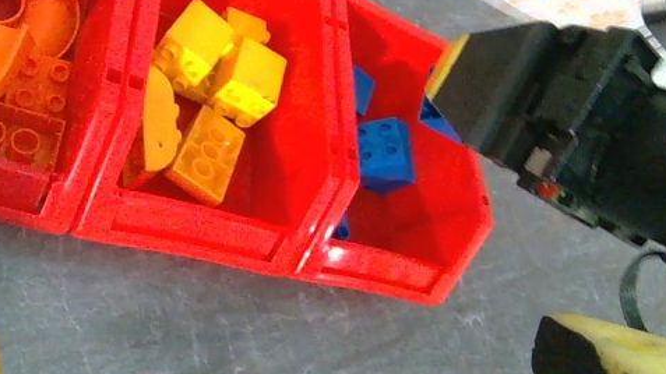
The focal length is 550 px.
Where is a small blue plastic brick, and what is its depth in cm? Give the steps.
Location: (387, 155)
Edges: (380, 119), (389, 192)
Apparent size = √((389 - 380)² + (192 - 119)²) = 74 px
Real size ≈ 5.3 cm
Depth = focal length · real size / apparent size = 550 · 5.3 / 74 = 39.4 cm
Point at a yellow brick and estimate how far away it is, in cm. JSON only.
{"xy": [207, 158], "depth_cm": 30.7}
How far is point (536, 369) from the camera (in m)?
0.093
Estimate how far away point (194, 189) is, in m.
0.289
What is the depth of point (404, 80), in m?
0.417
